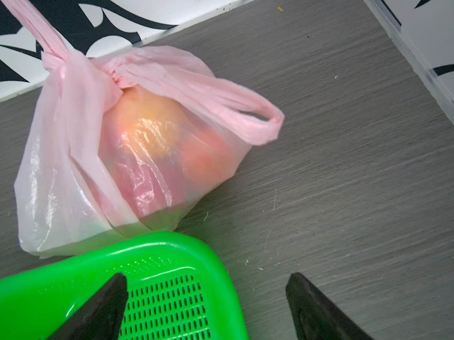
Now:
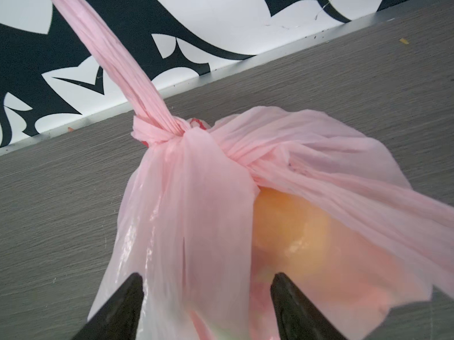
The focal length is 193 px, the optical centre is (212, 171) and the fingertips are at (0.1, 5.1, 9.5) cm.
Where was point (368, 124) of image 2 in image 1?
[250, 72]
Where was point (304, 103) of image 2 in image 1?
[208, 59]
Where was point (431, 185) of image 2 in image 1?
[286, 111]
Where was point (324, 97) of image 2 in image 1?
[221, 54]
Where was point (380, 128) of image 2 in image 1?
[258, 74]
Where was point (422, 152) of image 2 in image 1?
[282, 89]
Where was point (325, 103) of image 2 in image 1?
[222, 58]
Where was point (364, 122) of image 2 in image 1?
[247, 71]
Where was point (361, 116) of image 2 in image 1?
[246, 66]
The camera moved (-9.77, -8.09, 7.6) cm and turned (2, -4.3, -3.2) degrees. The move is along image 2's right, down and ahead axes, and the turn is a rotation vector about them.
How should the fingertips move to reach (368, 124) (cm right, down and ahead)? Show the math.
Match in image 1: (250, 72)
Lens distortion: small
With the camera's turn undone = (250, 72) rotated by (-2, 4.3, 3.2) degrees = (270, 81)
Shift in x = 270 − 368 = -98 px
Pixels from centre = 270 − 212 = 58 px
Depth = (focal length × move right − pixels from centre × move ahead) / shift = (193 × (-9.77) − 58 × 7.6) / (-98) = (-1885.61 − 440.8) / (-98) = -2326.41 / (-98) = 23.7 cm
Right of the camera ≈ 19.2 cm
Down from the camera ≈ -5.4 cm
Offset = (right, down, depth) − fingertips = (19.2, -5.4, 23.7) − (0.1, 5.1, 9.5) = (19.1, -10.5, 14.2) cm
Is that point where the fingertips would close? no
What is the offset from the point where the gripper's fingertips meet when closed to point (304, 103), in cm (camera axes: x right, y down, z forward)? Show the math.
Match in image 1: (208, 59)
Lens distortion: small
With the camera's turn undone = (208, 59) rotated by (-2, 4.3, 3.2) degrees = (228, 68)
Shift in x = 228 − 304 = -76 px
Pixels from centre = 228 − 212 = 16 px
Depth = (focal length × move right − pixels from centre × move ahead) / shift = (193 × (-9.77) − 16 × 7.6) / (-76) = (-1885.61 − 121.6) / (-76) = -2007.21 / (-76) = 26.4 cm
Right of the camera ≈ 12.6 cm
Down from the camera ≈ -8.7 cm
Offset = (right, down, depth) − fingertips = (12.6, -8.7, 26.4) − (0.1, 5.1, 9.5) = (12.5, -13.8, 16.9) cm
Is that point where the fingertips would close? no
